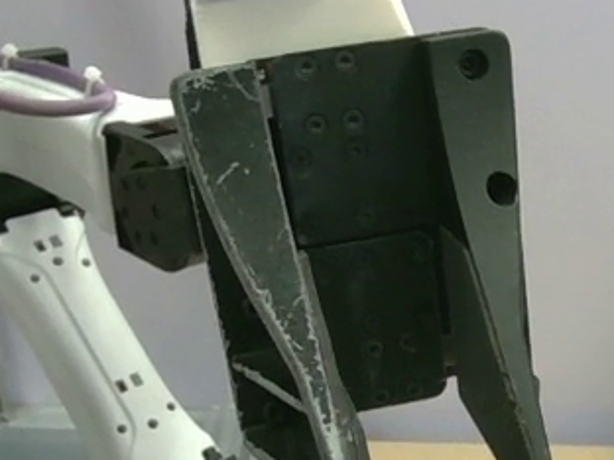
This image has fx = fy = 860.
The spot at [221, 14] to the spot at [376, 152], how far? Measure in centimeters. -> Looks like 5.4 centimeters.
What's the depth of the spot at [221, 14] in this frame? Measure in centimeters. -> Looks like 23.3 centimeters.
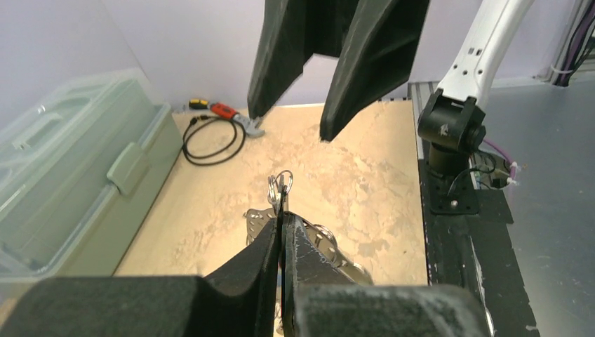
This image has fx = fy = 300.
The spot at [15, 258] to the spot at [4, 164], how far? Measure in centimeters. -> Looks like 14.7 centimeters.
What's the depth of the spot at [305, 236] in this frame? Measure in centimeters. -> Looks like 11.6 centimeters.
